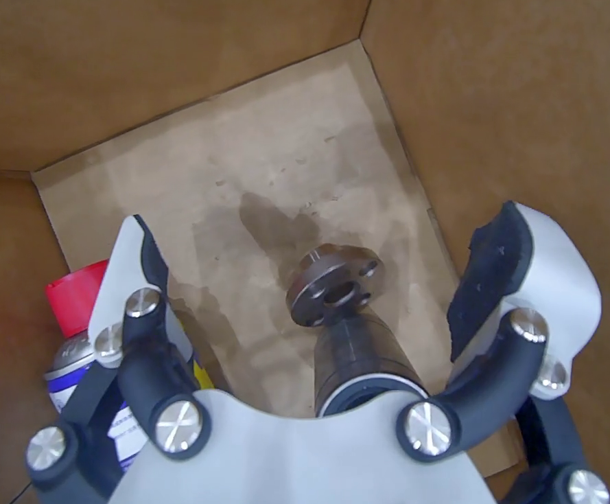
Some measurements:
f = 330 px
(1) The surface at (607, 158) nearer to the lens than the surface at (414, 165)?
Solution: Yes
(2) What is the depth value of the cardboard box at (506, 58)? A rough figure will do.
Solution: 3 inches
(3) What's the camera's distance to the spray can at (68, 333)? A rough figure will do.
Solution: 6 inches
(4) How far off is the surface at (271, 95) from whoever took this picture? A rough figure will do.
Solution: 7 inches
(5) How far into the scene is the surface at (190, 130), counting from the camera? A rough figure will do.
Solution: 7 inches
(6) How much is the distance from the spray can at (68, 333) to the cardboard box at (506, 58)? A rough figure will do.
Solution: 8 inches
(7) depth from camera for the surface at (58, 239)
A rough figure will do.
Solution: 8 inches
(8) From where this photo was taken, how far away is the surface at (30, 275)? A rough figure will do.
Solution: 7 inches
